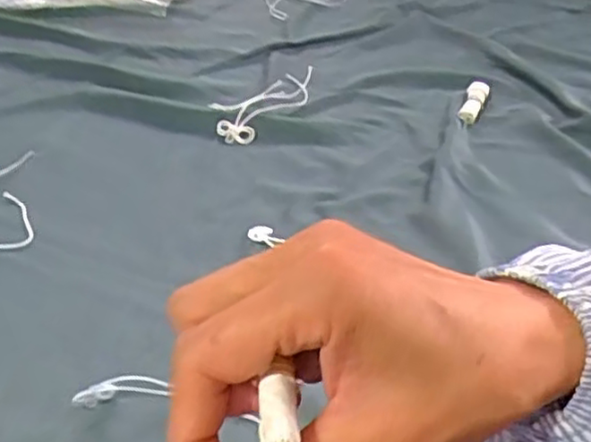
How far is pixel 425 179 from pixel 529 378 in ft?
1.160

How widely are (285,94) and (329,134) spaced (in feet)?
0.307

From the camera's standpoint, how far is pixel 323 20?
861 millimetres

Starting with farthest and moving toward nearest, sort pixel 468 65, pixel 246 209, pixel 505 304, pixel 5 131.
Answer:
pixel 468 65
pixel 5 131
pixel 246 209
pixel 505 304

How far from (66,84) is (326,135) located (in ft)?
0.963

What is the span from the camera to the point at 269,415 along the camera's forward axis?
199 millimetres

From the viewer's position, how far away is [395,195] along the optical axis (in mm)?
553

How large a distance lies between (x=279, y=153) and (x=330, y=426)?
0.439 meters

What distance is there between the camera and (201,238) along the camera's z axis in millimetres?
535

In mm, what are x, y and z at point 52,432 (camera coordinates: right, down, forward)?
(-134, 117, 393)

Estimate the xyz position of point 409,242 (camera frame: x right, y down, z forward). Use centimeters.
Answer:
(8.3, 1.6, 50.6)

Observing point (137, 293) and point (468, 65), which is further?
point (468, 65)

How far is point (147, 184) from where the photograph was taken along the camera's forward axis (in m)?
0.597

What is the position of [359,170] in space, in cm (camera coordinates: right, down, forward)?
(5.4, -4.2, 58.9)

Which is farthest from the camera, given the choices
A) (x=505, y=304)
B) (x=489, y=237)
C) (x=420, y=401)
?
(x=489, y=237)

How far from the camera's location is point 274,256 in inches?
8.69

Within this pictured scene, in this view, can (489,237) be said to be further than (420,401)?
Yes

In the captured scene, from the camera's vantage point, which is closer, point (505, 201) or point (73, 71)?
point (505, 201)

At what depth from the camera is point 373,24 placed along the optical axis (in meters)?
0.856

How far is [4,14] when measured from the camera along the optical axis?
915 millimetres

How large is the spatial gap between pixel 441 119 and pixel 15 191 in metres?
0.376

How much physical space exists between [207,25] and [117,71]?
0.500ft

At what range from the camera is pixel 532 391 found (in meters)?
0.214
